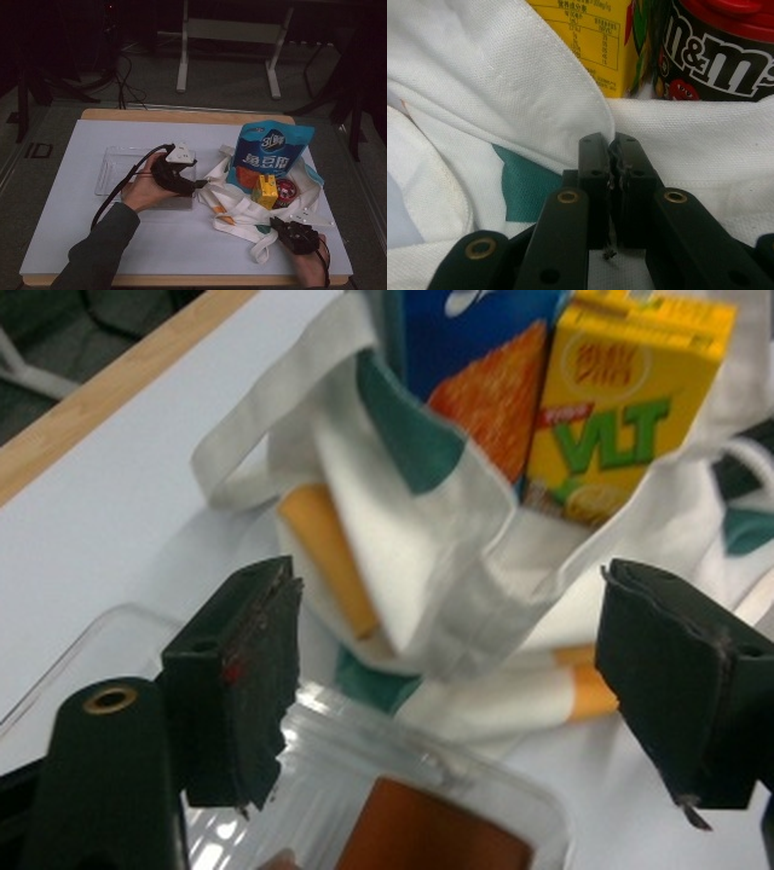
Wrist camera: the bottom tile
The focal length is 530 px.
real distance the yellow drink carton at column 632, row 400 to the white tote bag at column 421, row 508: 11 centimeters
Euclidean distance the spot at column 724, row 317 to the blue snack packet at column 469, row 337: 10 centimeters
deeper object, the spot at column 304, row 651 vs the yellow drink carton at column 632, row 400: the spot at column 304, row 651
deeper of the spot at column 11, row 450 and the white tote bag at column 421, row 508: the spot at column 11, row 450
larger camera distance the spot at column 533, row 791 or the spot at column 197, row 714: the spot at column 533, row 791
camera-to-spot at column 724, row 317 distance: 20 centimeters
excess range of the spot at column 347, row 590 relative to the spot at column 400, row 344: 4 centimeters
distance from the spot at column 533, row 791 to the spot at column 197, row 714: 17 centimeters
